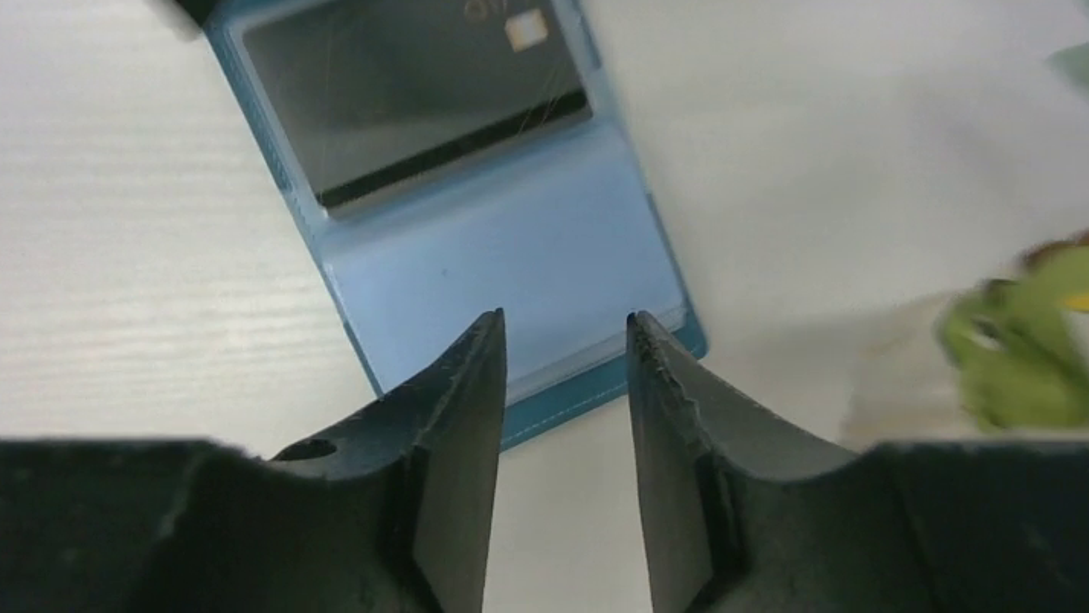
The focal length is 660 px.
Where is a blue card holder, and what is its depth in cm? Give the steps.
Position in the image: (406, 52)
Edge pixels: (298, 224), (608, 80)
Size in the image = √((608 - 298)² + (224 - 80)²) = 342 px
True size ≈ 10.1 cm
Depth = focal length · true size / size in the image = 660 · 10.1 / 342 = 19.5 cm
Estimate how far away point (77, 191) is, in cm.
18.1
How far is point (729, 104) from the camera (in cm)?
21.9
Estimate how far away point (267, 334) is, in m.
0.196
